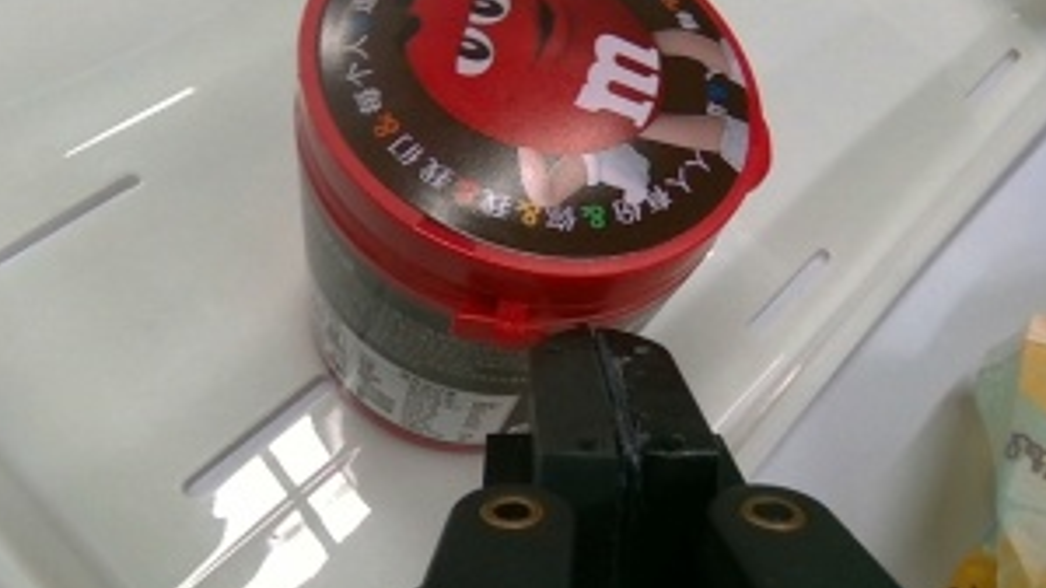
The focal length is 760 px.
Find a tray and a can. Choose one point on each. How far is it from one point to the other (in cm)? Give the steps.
Tray: pixel (47, 302), depth ≈ 15.4 cm
Can: pixel (536, 134), depth ≈ 10.3 cm
Difference in the image plane ≈ 10.0 cm
Depth difference = 15.4 - 10.3 = 5.1 cm
Straight-line distance = √(difference in the image plane² + depth difference²) = √(10.0² + 5.1²) = 11.2 cm
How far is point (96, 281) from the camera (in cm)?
15.8
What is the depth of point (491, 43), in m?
0.105
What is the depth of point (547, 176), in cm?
10.1
